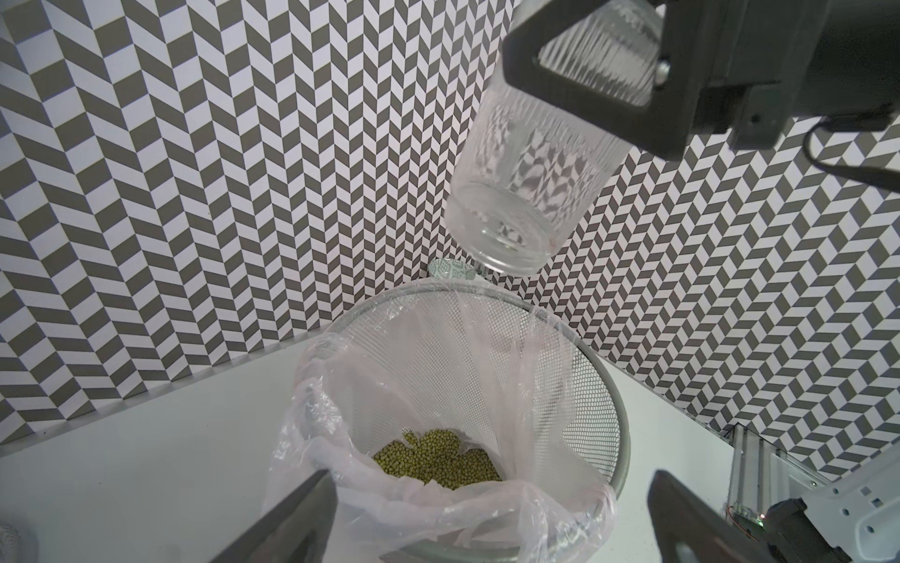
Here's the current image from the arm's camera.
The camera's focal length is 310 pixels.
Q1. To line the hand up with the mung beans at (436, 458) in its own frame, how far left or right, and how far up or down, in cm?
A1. It's 4.4 centimetres left and 24.9 centimetres down in the gripper's frame.

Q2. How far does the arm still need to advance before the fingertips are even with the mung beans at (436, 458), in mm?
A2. 198 millimetres forward.

